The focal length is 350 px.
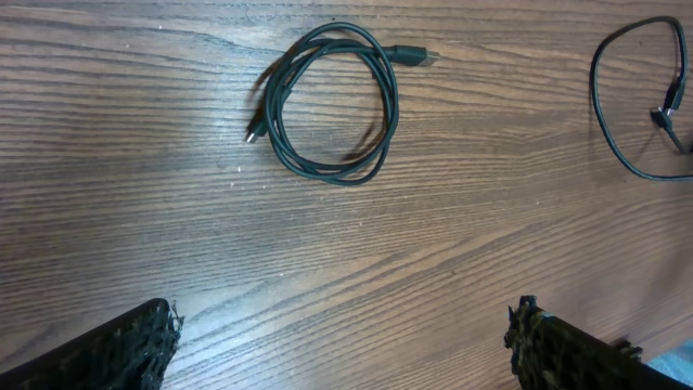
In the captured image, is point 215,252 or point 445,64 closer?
point 215,252

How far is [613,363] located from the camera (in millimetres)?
63

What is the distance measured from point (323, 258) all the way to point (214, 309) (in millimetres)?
82

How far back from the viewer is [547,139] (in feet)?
1.09

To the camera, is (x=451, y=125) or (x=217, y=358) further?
(x=451, y=125)

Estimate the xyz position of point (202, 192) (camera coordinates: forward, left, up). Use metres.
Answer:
(0.215, 0.088, 0.002)

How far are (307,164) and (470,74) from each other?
0.15 m

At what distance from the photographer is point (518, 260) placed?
1.160 ft

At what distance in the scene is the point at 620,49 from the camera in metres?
0.35

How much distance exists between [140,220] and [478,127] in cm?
25.9

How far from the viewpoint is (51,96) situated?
0.18 m

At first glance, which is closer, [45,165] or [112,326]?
[112,326]

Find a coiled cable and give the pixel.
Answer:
[328, 177]

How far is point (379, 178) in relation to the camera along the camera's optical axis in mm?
265

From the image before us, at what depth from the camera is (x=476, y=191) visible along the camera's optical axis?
1.016 ft

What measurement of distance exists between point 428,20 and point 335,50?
0.263ft

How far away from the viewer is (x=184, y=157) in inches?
8.15

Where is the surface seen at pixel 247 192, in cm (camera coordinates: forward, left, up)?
(22.7, 6.3, 0.2)
